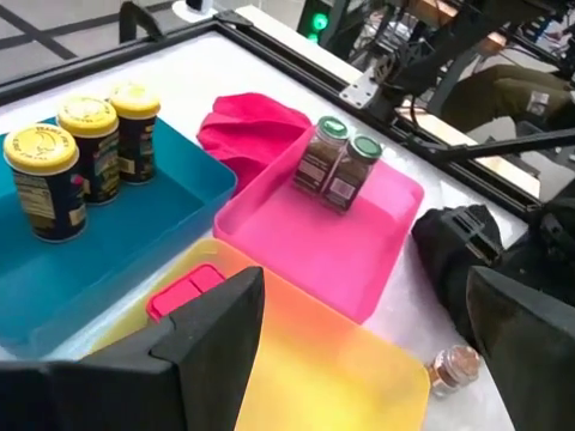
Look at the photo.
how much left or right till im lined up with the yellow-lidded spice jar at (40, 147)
Left 254mm.

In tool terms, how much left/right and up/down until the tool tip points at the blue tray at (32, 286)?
Left 286mm, down 123mm.

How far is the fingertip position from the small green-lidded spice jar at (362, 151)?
385mm.

